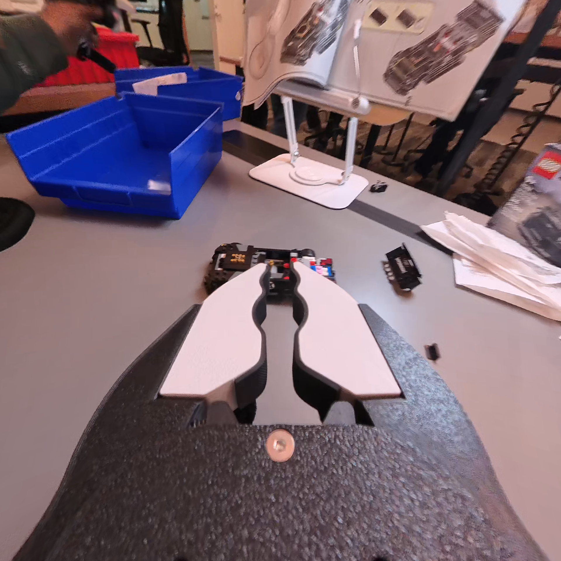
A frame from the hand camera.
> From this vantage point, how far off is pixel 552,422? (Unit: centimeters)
21.5 centimeters
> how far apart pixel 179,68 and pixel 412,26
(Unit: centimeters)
75.3 centimeters
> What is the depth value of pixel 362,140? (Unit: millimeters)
2860 millimeters
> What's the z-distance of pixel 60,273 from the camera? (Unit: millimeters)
287 millimeters
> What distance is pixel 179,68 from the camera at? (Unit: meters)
0.737 meters
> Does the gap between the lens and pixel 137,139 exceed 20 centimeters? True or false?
true
